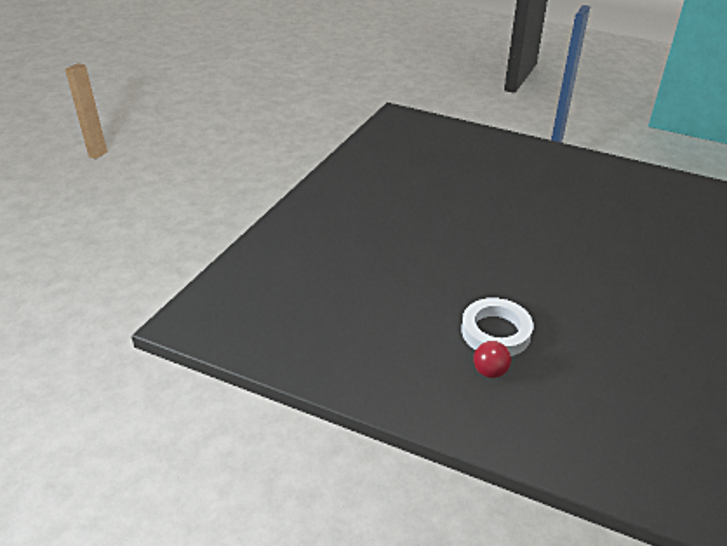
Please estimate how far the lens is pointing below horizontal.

39°

